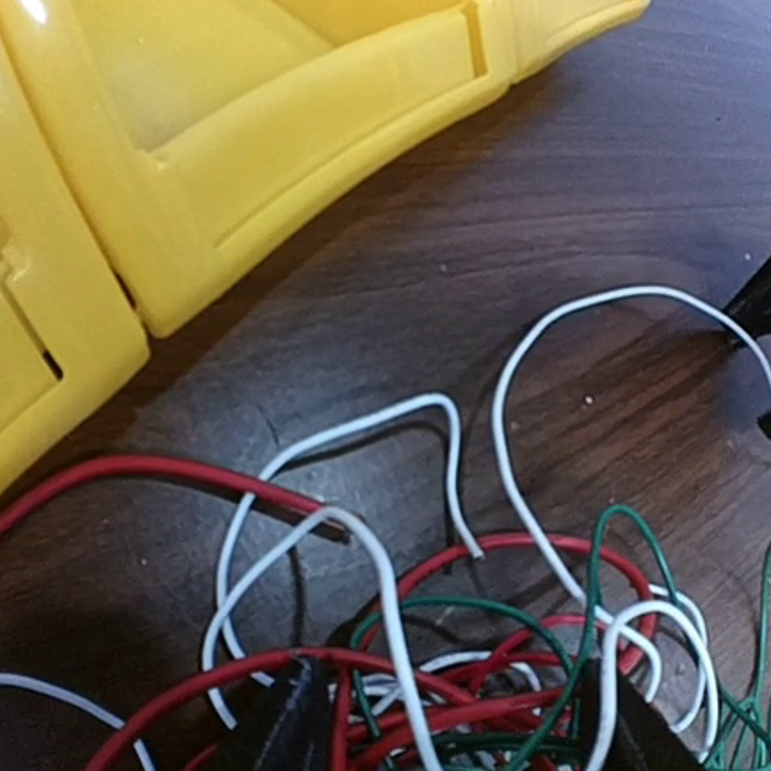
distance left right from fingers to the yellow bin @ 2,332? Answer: Roughly 2.6 in left for the yellow bin @ 2,332.
